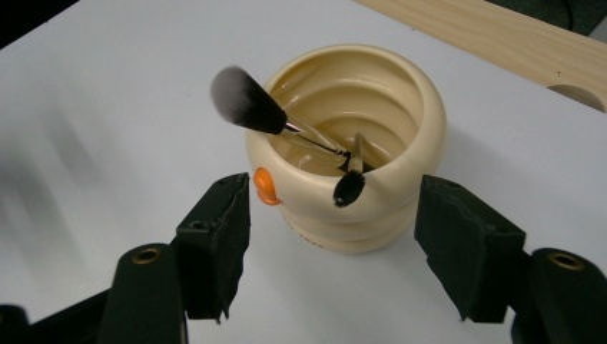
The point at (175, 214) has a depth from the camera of 25.5 cm.
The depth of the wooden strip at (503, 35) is 30.9 cm.
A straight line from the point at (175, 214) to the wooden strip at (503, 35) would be 35.5 cm long.
